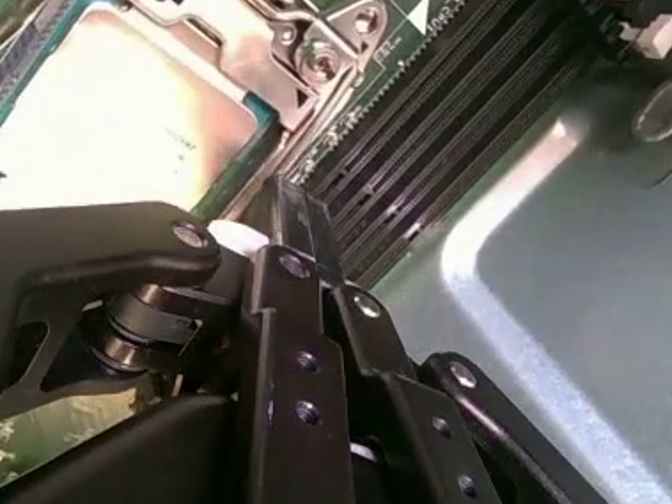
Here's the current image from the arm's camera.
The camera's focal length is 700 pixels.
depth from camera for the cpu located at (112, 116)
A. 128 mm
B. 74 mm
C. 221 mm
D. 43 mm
A

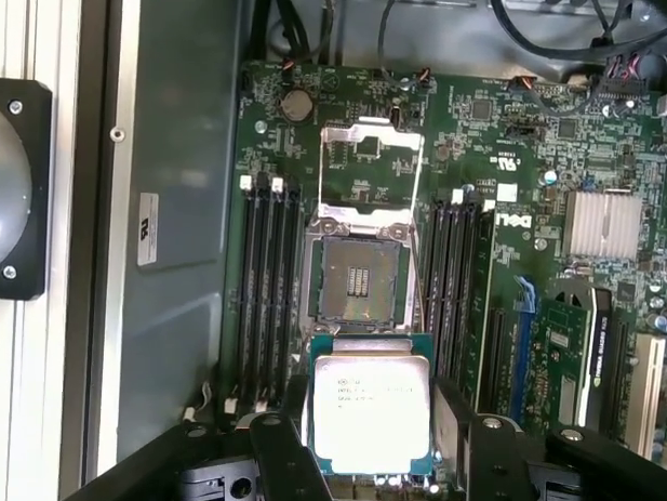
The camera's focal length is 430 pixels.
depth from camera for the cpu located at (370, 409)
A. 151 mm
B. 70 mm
A

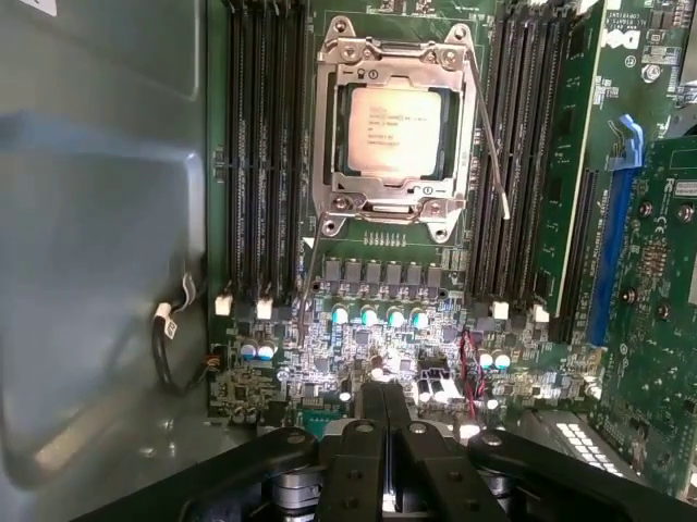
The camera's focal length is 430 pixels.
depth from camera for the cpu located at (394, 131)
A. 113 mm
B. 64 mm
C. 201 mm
C

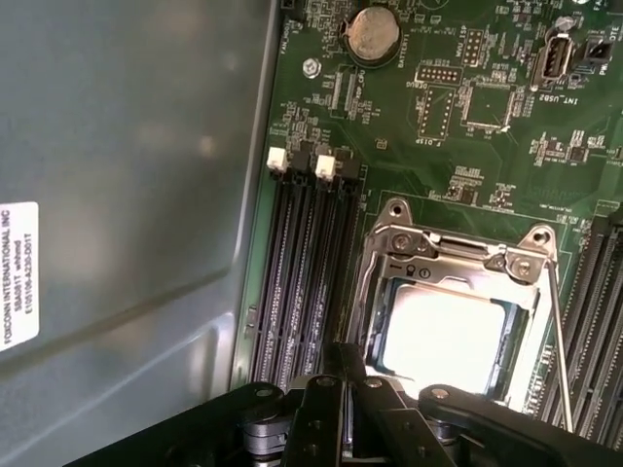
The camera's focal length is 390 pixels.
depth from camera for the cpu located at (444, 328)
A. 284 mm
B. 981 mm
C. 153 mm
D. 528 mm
C

